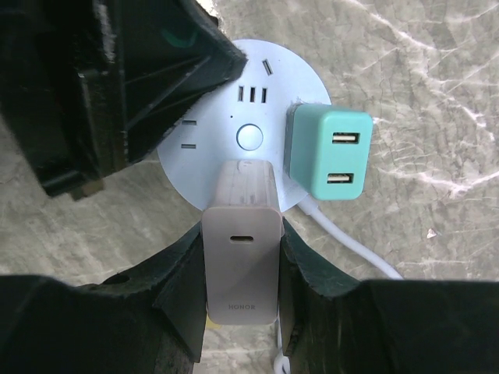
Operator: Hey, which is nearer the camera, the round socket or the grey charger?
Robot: The grey charger, it seems.
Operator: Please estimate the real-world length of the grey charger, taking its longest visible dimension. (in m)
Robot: I'd put the grey charger at 0.08 metres.
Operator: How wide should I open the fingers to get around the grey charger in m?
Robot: Around 0.03 metres, I'd say.
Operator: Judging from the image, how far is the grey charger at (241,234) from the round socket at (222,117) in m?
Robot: Looks like 0.07 metres.
